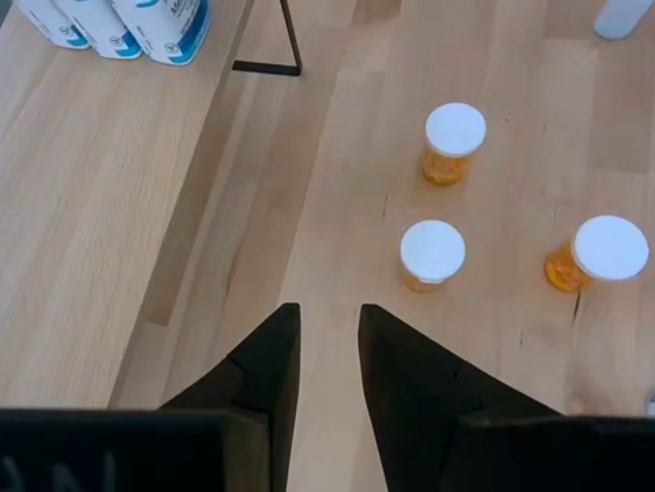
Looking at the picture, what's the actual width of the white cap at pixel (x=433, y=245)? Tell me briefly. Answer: That'd be about 0.045 metres.
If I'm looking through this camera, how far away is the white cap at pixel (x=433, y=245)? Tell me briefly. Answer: Roughly 0.320 metres from the viewpoint.
